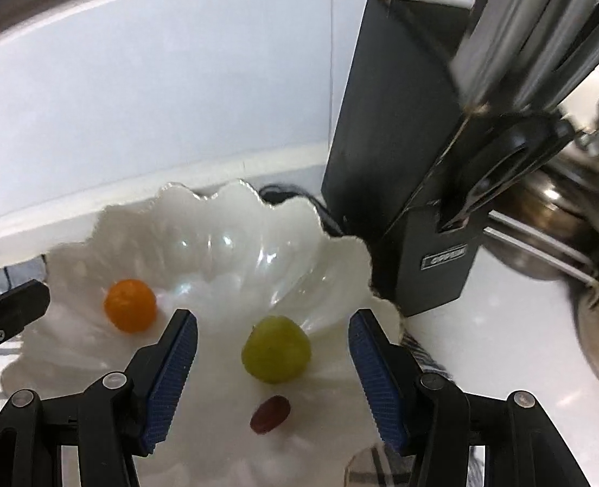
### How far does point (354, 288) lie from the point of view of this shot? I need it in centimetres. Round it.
24 centimetres, roughly.

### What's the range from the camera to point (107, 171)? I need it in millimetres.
Looks like 298 millimetres.

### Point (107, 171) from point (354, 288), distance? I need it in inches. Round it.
The distance is about 10 inches.

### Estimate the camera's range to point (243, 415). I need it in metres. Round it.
0.21 metres from the camera.

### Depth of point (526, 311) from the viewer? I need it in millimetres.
It's roughly 272 millimetres from the lens.

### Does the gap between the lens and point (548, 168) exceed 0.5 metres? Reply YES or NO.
NO.

